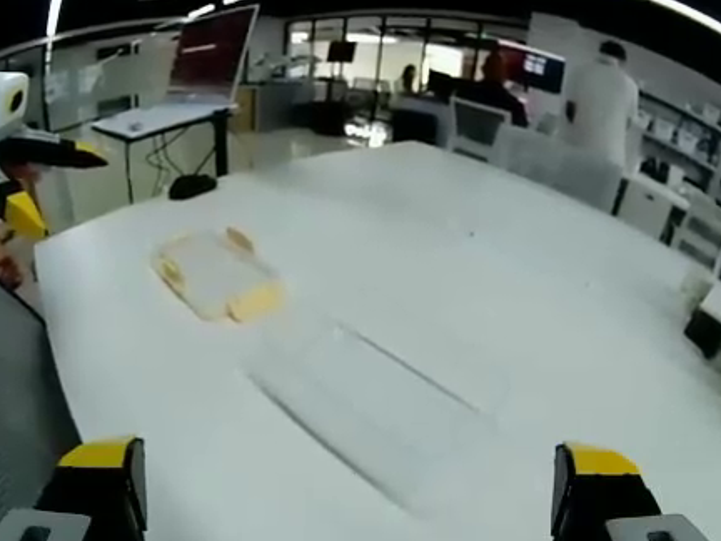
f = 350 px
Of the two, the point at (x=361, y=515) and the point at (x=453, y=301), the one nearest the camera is the point at (x=361, y=515).
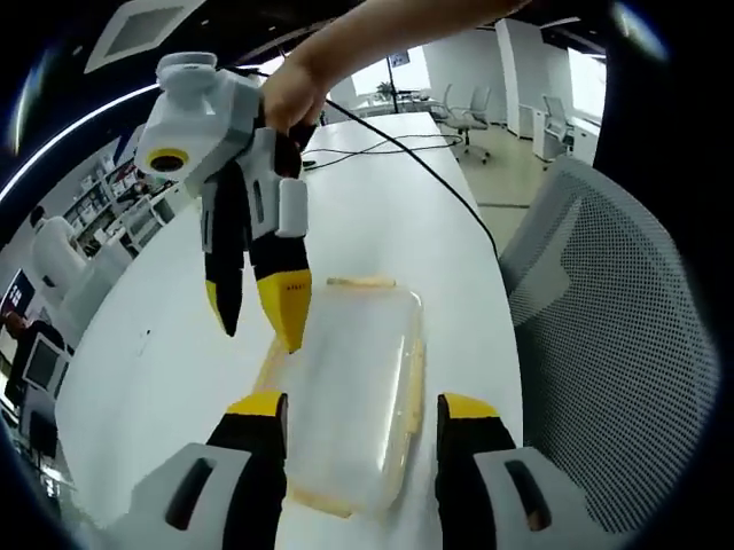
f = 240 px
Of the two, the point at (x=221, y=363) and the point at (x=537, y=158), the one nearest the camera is the point at (x=221, y=363).
